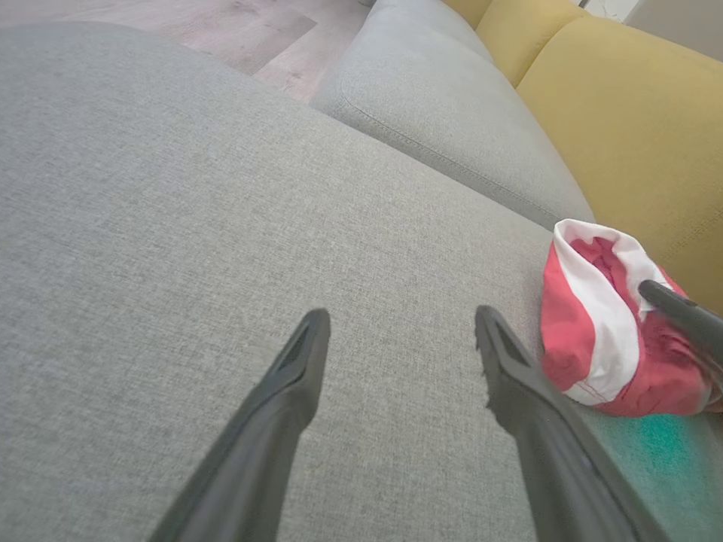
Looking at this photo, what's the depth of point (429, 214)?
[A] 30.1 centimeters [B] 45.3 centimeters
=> [A]
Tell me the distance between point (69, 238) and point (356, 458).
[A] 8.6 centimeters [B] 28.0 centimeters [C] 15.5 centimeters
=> [C]
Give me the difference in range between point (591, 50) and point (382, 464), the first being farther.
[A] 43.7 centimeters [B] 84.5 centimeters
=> [B]
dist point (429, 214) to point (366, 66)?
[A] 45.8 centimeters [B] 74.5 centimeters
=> [A]
